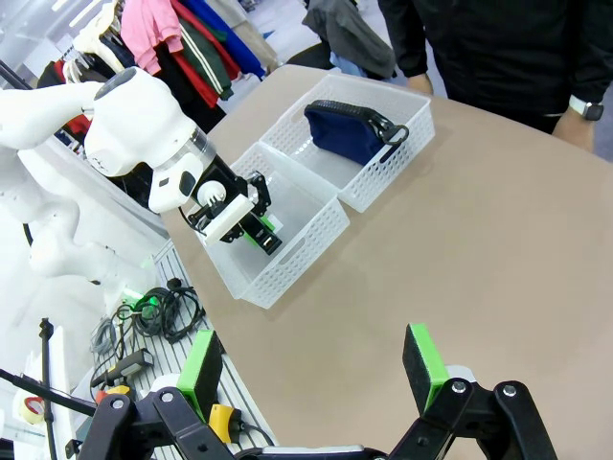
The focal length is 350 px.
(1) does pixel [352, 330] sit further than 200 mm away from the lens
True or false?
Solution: True.
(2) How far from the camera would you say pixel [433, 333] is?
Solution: 39.1 cm.
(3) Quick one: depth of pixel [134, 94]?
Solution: 36.3 cm.
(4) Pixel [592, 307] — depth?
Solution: 29.5 cm.
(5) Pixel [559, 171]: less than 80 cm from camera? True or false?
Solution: True.
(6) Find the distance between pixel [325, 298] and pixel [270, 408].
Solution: 17.9 cm.
